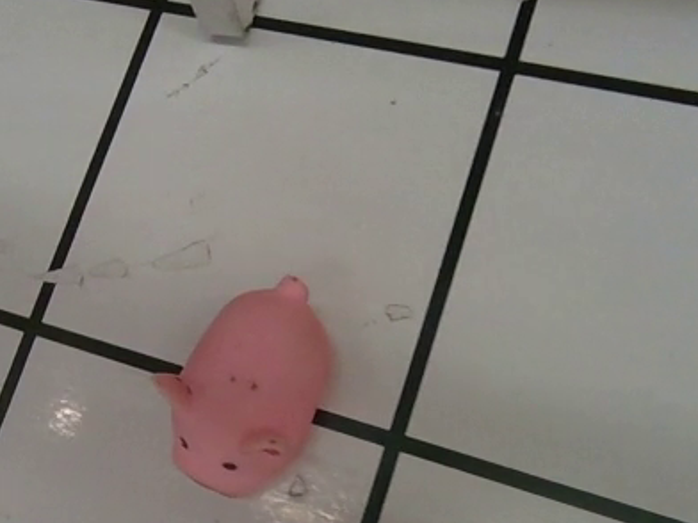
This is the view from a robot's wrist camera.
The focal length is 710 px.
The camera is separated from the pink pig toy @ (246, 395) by 148 mm.
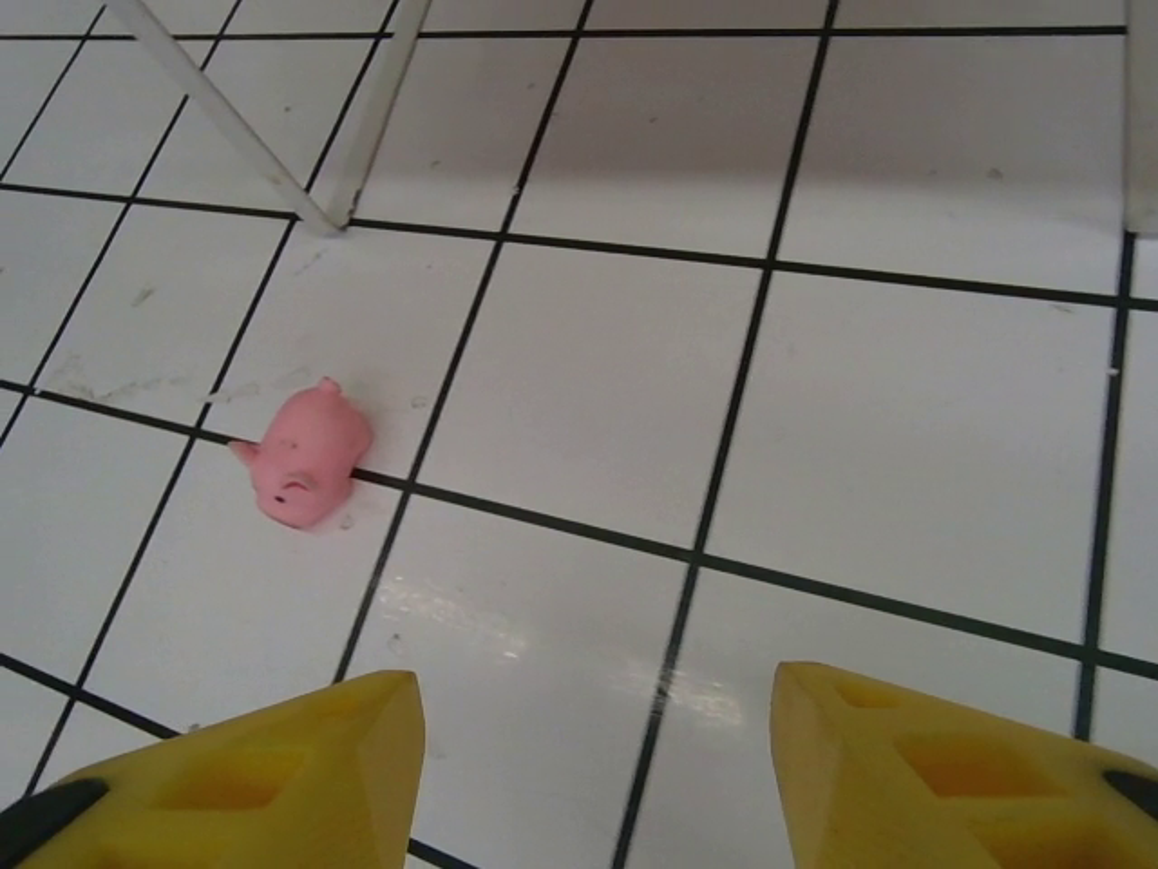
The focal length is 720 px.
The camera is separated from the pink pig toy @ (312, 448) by 231 mm.
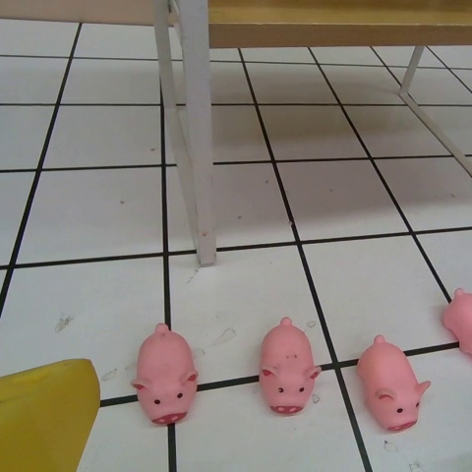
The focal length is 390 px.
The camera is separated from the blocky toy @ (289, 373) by 208 mm.
